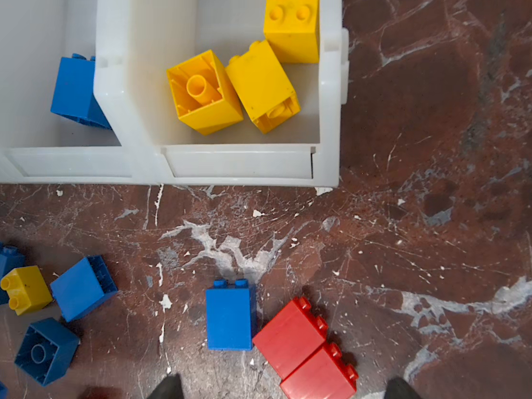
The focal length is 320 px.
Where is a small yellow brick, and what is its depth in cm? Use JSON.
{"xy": [23, 284], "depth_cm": 25.3}
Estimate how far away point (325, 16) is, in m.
0.15
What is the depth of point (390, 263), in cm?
21.5
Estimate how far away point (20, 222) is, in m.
0.28
